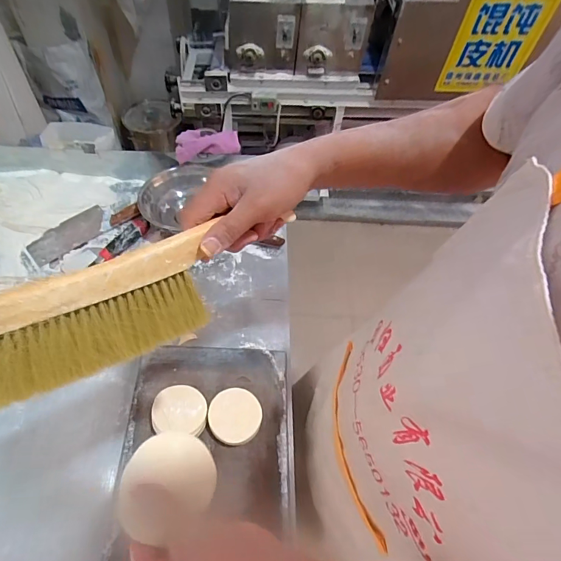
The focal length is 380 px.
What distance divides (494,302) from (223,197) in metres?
0.243

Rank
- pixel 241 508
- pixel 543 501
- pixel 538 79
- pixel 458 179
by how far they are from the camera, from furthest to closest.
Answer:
pixel 241 508 → pixel 458 179 → pixel 538 79 → pixel 543 501

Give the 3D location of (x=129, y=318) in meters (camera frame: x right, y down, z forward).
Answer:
(-0.141, 0.036, 0.339)

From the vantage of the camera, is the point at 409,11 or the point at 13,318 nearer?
the point at 13,318

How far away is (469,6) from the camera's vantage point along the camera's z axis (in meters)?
1.448

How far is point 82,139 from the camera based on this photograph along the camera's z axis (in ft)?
3.242

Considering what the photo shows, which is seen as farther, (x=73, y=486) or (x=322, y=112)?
(x=322, y=112)

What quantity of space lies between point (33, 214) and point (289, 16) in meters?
1.275

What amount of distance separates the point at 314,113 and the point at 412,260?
90.5cm

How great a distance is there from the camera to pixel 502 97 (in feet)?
1.176

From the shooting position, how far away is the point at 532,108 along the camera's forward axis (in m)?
0.323

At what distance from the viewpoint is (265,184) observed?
1.201 feet

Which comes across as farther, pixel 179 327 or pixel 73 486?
pixel 73 486

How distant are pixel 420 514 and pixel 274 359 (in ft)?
1.367

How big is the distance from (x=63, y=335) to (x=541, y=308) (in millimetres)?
329

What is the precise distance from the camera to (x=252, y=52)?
5.144ft

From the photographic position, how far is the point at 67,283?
0.296 metres

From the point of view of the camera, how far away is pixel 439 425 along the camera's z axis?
28.3 centimetres

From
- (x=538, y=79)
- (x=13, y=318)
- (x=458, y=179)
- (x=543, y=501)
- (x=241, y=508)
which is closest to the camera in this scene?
(x=543, y=501)

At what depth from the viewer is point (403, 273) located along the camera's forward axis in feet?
6.838

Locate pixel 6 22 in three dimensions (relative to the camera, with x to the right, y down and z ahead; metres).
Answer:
(-1.296, -1.215, 1.723)

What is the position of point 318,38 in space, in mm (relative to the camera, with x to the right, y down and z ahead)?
(141, -968, 1588)

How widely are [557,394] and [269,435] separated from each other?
0.520 m
